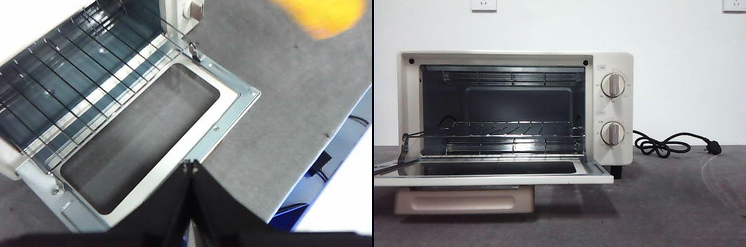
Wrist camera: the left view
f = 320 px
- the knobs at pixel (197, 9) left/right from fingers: 9mm to the right.
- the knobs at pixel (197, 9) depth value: 466mm.
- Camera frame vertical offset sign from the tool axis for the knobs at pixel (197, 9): Up.
